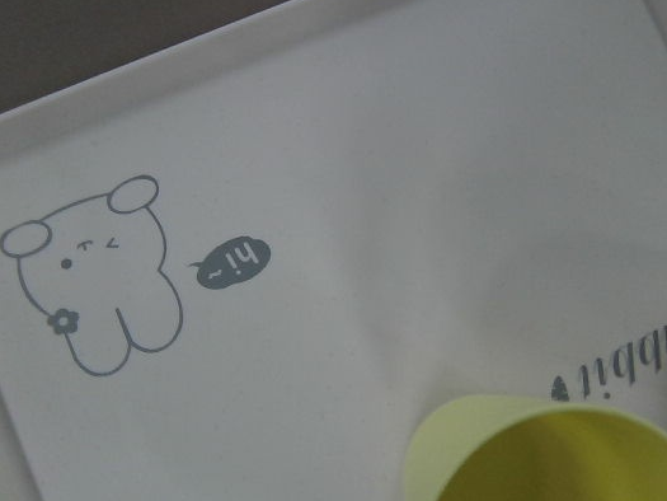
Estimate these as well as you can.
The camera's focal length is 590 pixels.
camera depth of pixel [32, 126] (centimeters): 21.6
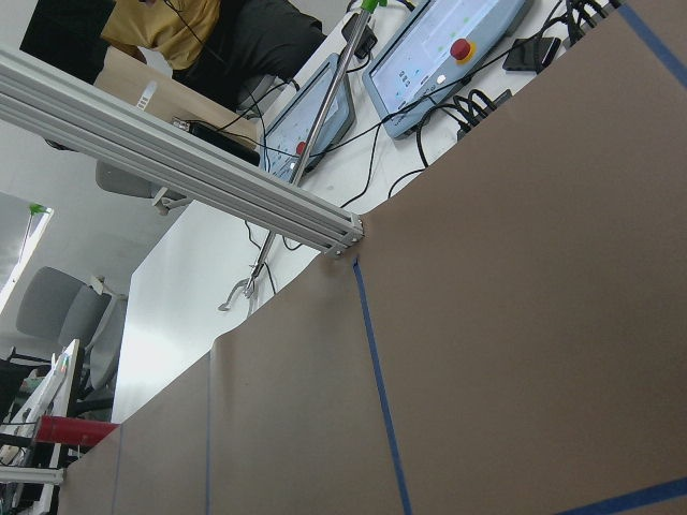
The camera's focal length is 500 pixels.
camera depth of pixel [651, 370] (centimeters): 36.3
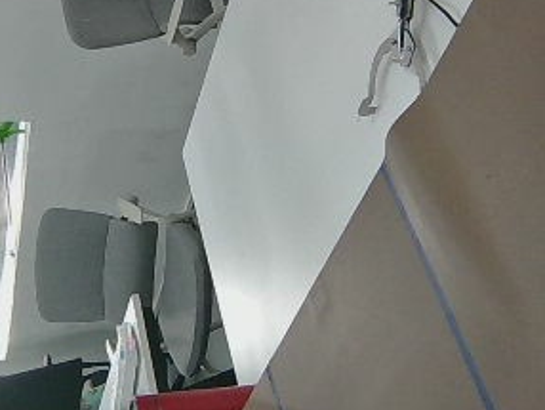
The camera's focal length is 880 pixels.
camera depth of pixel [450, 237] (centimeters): 75.0
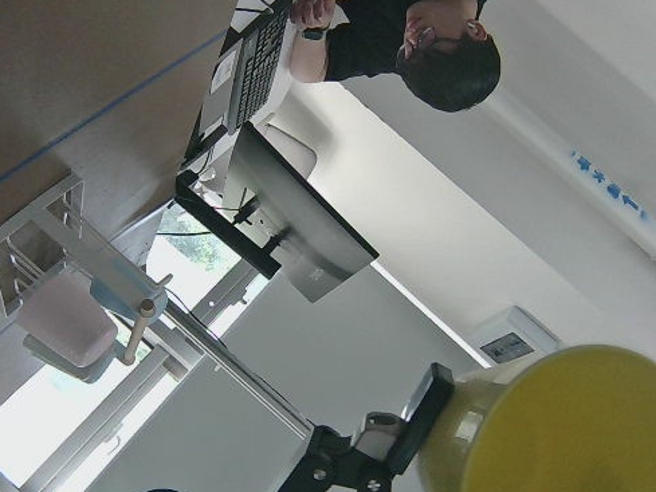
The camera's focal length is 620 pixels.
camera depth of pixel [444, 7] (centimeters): 141.9
